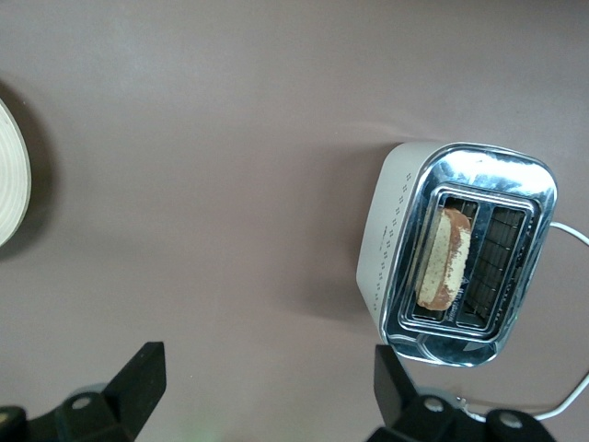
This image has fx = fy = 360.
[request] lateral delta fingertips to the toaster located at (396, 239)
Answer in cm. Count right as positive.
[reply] 12.2
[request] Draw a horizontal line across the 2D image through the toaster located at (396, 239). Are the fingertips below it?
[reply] Yes
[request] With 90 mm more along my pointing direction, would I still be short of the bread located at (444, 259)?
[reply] Yes
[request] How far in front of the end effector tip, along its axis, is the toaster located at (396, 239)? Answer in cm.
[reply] 22.8
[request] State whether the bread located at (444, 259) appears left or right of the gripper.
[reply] right
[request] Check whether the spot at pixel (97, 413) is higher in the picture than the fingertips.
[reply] No
